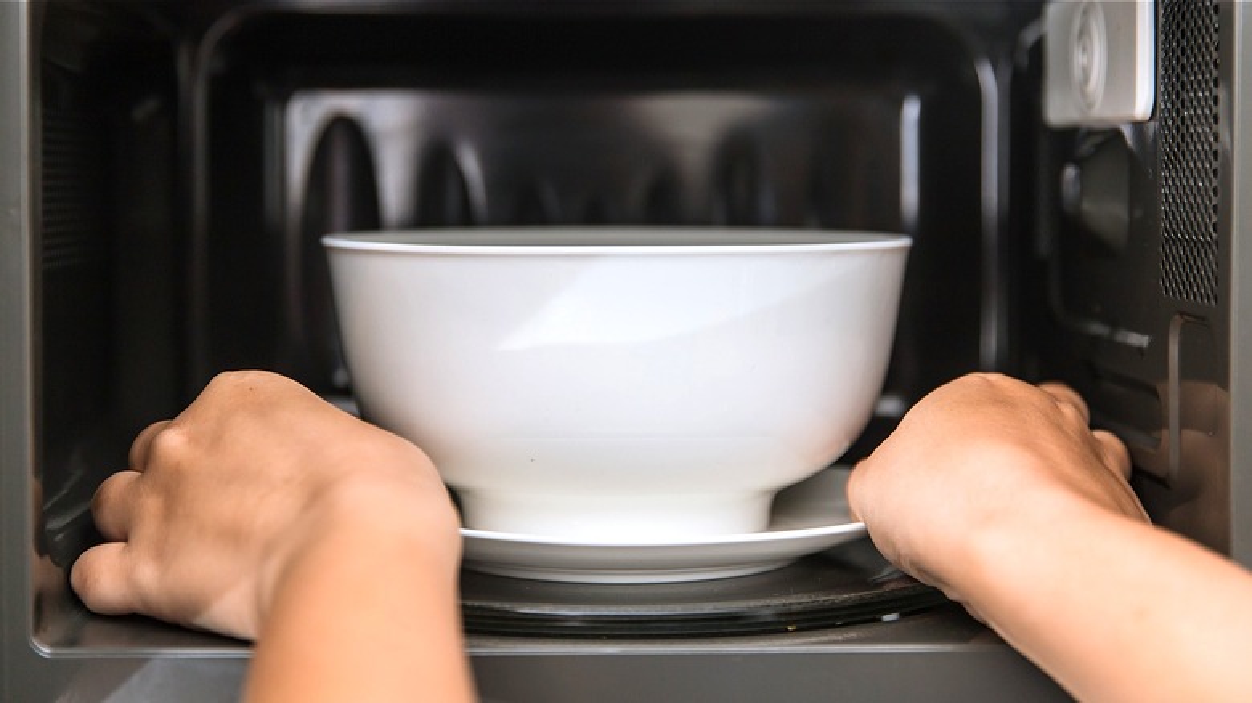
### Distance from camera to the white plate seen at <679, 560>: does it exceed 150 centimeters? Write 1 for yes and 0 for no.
0

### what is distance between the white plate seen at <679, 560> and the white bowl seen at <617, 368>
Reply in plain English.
The actual distance between the white plate seen at <679, 560> and the white bowl seen at <617, 368> is close to 6.8 centimeters.

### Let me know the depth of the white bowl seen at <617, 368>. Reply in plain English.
Seen from the camera, the white bowl seen at <617, 368> lies at a depth of 67.9 centimeters.

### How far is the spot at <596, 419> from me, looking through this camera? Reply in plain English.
The range from the camera to the spot at <596, 419> is 68.5 centimeters.

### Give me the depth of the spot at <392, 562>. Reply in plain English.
The image puts the spot at <392, 562> at a depth of 60.9 centimeters.

